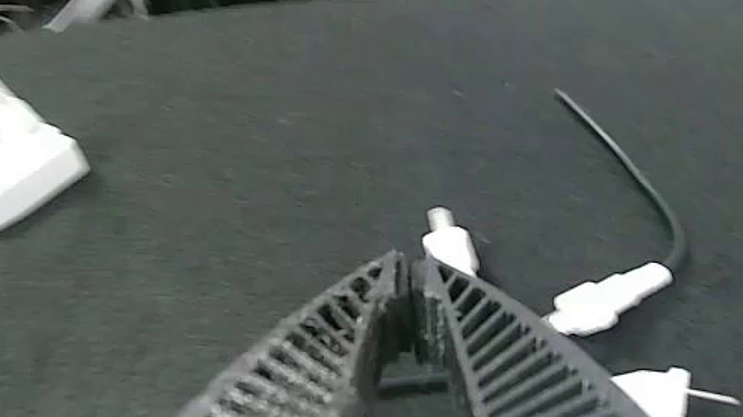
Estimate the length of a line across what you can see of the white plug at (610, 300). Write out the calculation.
Physical span ≈ 1.6 cm
Opposite edges: (604, 279), (617, 321)
Span in pixels = √((617 - 604)² + (321 - 279)²) = 44 px
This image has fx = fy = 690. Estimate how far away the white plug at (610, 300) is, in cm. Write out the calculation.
Distance from the camera = focal length · physical span / span in pixels = 690 · 1.6 / 44 = 25.1 cm
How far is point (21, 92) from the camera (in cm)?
37.3
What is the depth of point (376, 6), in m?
0.438
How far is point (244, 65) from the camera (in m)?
0.388
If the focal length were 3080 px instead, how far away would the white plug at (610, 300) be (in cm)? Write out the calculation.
Distance from the camera = focal length · physical span / span in pixels = 3080 · 1.6 / 44 = 112.0 cm
